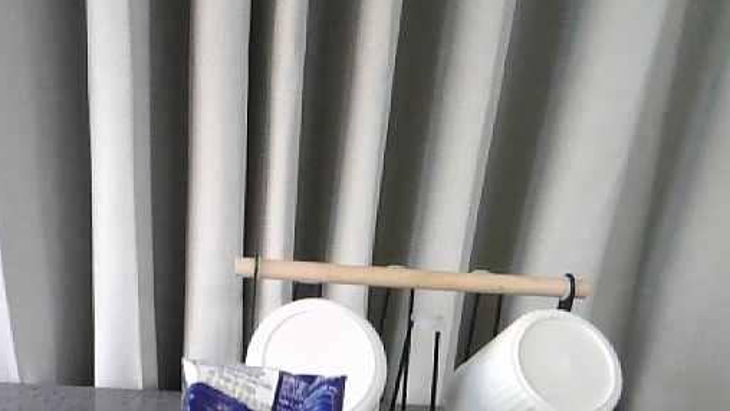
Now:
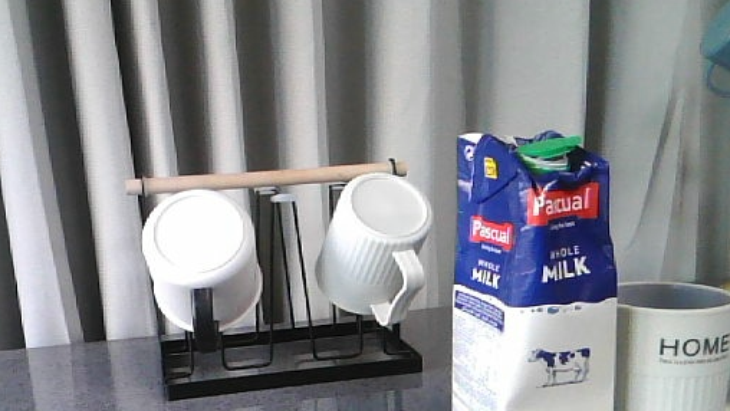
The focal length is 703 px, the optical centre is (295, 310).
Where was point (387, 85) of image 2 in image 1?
[567, 151]
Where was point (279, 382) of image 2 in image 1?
out of view
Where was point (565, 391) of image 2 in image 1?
out of view
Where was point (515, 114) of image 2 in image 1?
[717, 202]
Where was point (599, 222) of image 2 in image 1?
out of view
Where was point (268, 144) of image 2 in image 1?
[405, 200]
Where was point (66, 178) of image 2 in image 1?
[166, 208]
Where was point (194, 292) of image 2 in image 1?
out of view
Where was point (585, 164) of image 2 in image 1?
out of view
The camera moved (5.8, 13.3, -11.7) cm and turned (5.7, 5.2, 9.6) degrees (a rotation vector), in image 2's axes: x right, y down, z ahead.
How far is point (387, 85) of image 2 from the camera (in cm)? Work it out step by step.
In image 1: (567, 151)
Lens distortion: small
With the camera's turn undone = (567, 151) rotated by (-5.7, -5.2, -9.6) degrees = (469, 191)
Parallax in y = 191 − 85 = 106 px
Pixels from centre = 191 − 310 = -119 px
Depth = (focal length × move down − pixels from centre × move ahead) / parallax = (703 × 13.3 − (-119) × (-11.7)) / 106 = (9349.9 − 1392.3) / 106 = 7957.6 / 106 = 75.1 cm
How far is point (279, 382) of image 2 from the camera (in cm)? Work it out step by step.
In image 1: out of view, so can't triangulate
Depth by eye ≈ 59.7 cm
